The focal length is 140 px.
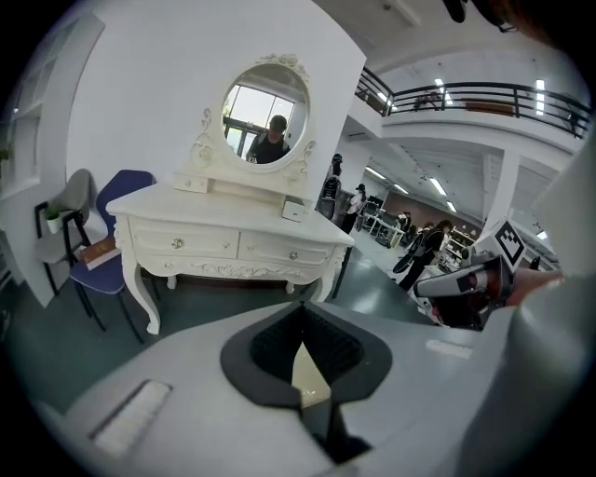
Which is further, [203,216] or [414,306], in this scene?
[414,306]

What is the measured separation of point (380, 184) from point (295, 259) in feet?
19.563

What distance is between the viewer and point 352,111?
77.68 inches

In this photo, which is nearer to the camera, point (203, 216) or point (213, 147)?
point (203, 216)

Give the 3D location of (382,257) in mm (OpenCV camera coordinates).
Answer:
(2234, 588, 3488)

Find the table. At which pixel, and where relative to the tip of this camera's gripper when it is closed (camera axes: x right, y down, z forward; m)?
(233, 244), offset (-0.239, -0.024, 0.348)

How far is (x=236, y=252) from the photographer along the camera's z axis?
475 mm

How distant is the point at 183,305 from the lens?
74.7 centimetres

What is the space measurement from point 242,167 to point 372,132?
9.854ft

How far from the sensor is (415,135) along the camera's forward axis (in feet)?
5.522

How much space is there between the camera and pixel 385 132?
2279 millimetres

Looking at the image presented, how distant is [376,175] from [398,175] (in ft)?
2.732

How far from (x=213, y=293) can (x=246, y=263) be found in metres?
0.715

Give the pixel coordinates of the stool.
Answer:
(309, 373)

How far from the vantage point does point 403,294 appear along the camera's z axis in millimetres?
1749

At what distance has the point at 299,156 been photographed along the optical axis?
0.755 m

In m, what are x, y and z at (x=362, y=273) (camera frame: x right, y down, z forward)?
(0.940, 0.563, 1.973)

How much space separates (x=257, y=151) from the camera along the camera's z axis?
2.256 feet
